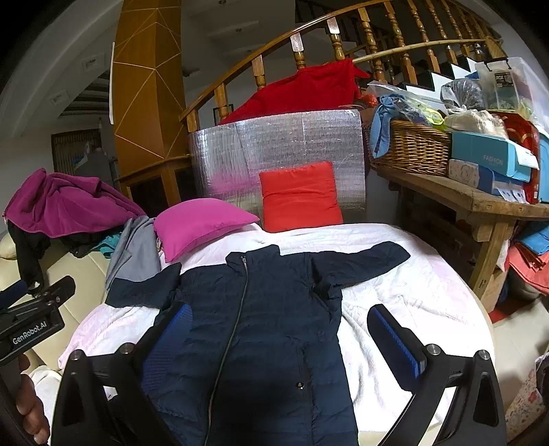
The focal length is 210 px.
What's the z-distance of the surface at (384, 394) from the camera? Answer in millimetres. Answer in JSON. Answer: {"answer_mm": 255}
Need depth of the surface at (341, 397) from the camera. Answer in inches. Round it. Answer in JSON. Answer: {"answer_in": 11}
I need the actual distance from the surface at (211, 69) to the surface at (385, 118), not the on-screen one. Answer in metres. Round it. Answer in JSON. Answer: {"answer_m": 4.03}
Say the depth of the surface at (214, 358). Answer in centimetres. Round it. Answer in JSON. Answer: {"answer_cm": 37}
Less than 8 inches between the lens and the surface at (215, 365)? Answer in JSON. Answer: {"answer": false}
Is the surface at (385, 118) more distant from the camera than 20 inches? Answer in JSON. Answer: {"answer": true}
